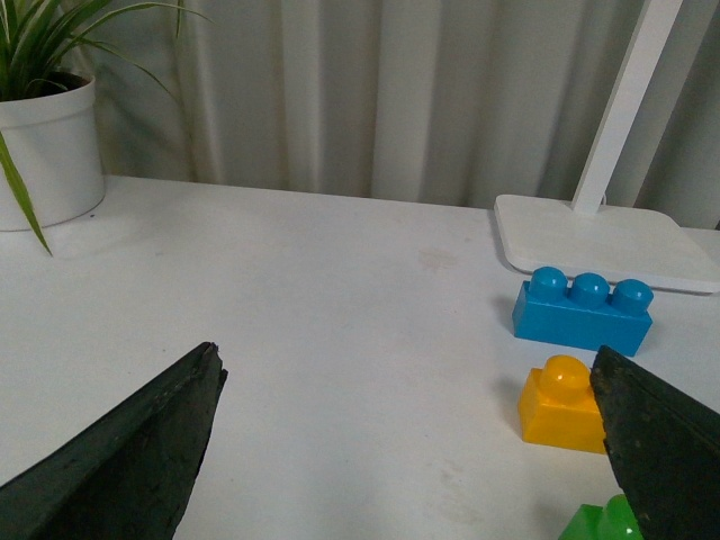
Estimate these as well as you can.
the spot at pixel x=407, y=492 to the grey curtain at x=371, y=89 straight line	503 mm
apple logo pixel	No apple logo in view
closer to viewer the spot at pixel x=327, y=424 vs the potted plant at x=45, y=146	The spot at pixel x=327, y=424
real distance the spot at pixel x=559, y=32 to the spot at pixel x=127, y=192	558 mm
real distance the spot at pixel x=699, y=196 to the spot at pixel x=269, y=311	579 mm
